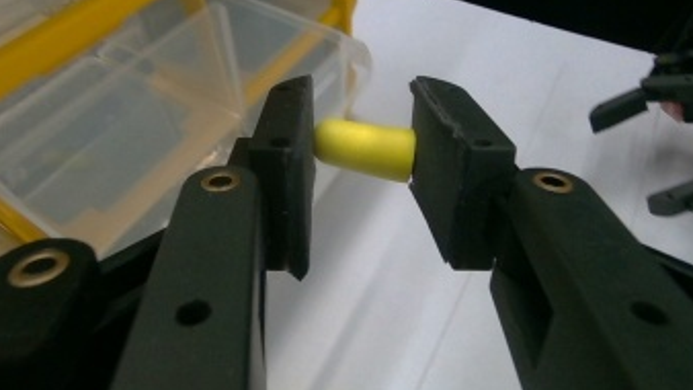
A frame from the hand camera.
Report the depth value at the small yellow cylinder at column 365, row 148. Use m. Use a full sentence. From where the picture was taken, the small yellow cylinder at column 365, row 148 is about 0.096 meters away.
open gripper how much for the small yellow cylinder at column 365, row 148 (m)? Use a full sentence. Side to side, the width of the small yellow cylinder at column 365, row 148 is about 0.011 meters.
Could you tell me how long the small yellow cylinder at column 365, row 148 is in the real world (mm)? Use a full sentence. The estimated length of the small yellow cylinder at column 365, row 148 is 21 millimeters.
